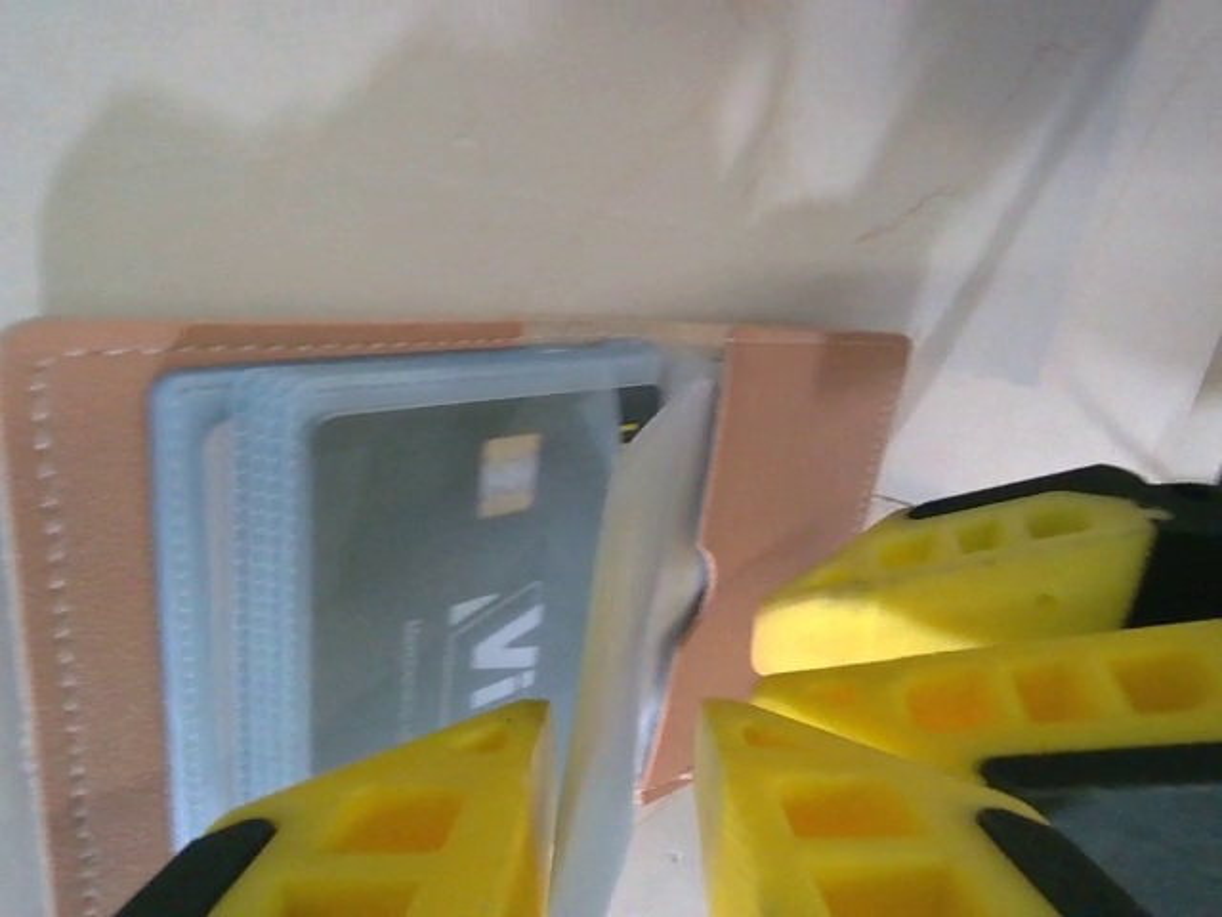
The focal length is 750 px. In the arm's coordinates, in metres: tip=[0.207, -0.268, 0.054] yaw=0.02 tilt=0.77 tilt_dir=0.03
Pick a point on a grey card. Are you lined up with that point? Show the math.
Grey card: pixel (451, 574)
Where the gripper would land if lowered straight down: (503, 643)
Gap right in the picture ≈ -0.007 m
Gap up in the picture ≈ 0.015 m
Picture right, in the arm's axes = (cos(yaw), sin(yaw)) = (cos(0.02), sin(0.02)) = (1.000, 0.020)
Picture up, in the arm's axes = (-sin(yaw), cos(yaw)) = (-0.020, 1.000)
Move = gap right × picture right + gap up × picture up = -0.007 × (1.000, 0.020) + 0.015 × (-0.020, 1.000) = (-0.007, 0.015) m
New position = tip + move = (0.207, -0.268) + (-0.007, 0.015) = (0.200, -0.253) m
Length of the move = √((-0.007)² + 0.015²) = 0.017 m
Lined up (within 0.02 m)? 0.017 < 0.02, so yes
